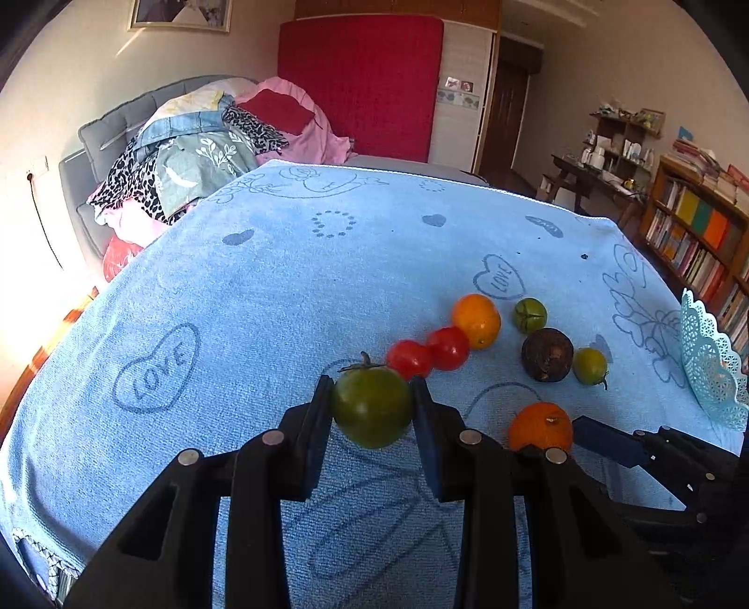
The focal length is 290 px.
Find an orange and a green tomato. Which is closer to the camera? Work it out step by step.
Orange: at (474, 314), depth ≈ 18.5 cm
Green tomato: at (370, 406), depth ≈ 9.9 cm
Compare the depths: 9.9 < 18.5
Answer: green tomato
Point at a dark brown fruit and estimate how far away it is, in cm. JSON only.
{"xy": [547, 352], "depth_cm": 16.9}
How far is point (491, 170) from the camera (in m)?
4.019
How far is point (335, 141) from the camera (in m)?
1.839
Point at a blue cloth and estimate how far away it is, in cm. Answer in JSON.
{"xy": [300, 267], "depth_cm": 24.3}
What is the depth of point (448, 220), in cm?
35.4
